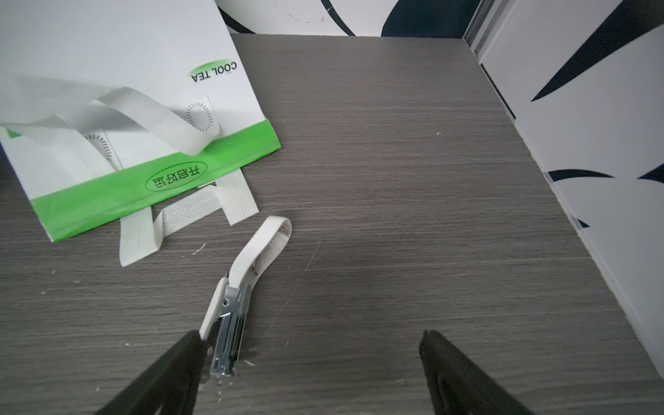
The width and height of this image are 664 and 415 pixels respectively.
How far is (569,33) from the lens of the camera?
26.5 centimetres

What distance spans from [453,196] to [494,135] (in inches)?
4.32

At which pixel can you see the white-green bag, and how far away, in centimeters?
(144, 54), 20.6 centimeters

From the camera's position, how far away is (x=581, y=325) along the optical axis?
0.171 m

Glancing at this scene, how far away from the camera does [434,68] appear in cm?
32.4

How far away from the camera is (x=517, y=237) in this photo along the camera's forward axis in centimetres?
20.3

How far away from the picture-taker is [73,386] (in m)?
0.144

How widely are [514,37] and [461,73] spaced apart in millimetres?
94

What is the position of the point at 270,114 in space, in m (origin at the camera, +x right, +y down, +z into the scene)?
(-0.056, -0.100, 0.263)

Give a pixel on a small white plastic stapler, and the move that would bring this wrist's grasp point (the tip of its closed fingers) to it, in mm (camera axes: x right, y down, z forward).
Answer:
(248, 272), offset (-52, -8, 72)

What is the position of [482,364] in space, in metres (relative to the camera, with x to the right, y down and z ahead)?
(0.110, 0.098, 0.157)

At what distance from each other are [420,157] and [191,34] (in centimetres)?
24.8

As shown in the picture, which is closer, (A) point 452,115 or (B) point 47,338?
(B) point 47,338

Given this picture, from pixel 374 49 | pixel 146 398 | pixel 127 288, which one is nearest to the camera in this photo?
pixel 146 398

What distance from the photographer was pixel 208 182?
212 mm

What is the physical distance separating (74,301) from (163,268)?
0.060m

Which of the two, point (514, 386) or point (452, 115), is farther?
point (452, 115)

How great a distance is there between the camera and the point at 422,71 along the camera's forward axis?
12.60 inches

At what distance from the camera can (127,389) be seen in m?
0.066
